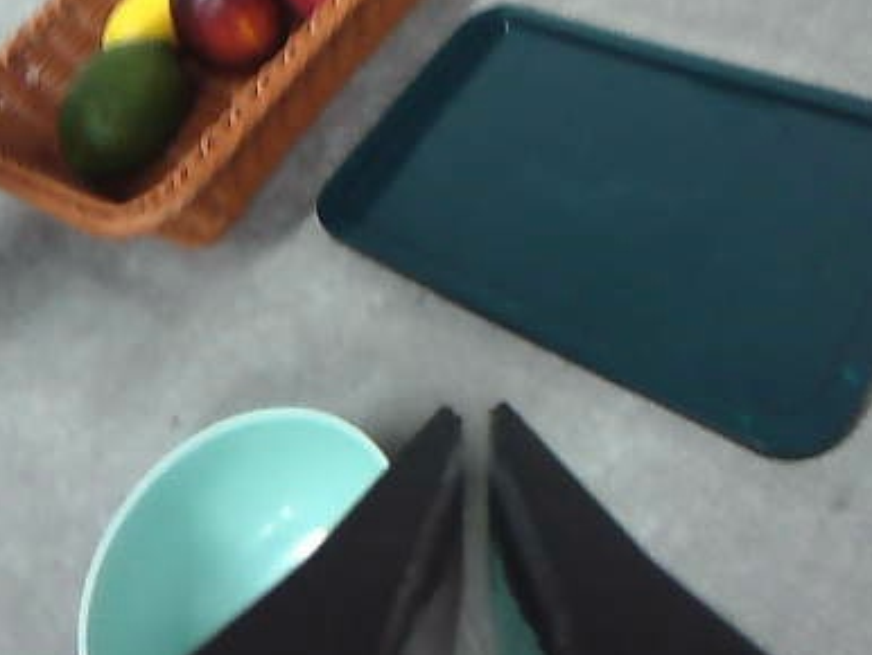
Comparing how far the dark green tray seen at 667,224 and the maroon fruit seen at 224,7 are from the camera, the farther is the maroon fruit.
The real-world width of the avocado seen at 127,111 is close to 75 millimetres.
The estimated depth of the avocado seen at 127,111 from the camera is 510 millimetres.
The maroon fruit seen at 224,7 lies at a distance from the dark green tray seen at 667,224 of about 258 millimetres.
